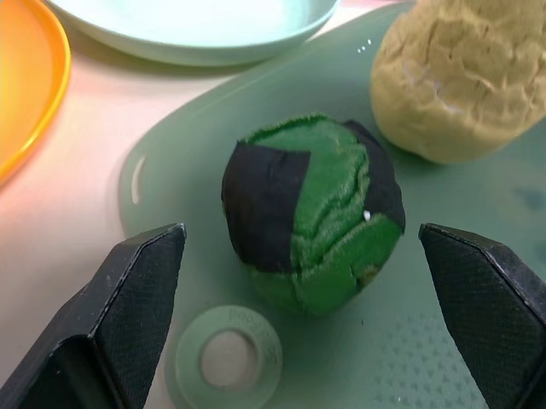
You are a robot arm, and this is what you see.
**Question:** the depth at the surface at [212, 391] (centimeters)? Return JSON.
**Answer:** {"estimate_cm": 10.0}

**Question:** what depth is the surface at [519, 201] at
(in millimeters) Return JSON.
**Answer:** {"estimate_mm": 158}

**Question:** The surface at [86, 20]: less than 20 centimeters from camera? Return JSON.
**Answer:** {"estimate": true}

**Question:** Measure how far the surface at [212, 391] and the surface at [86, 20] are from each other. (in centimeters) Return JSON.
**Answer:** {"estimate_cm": 16.8}

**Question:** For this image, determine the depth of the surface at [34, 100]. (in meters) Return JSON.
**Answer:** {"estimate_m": 0.145}

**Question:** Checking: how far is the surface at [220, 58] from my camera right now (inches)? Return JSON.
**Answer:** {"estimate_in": 6.8}

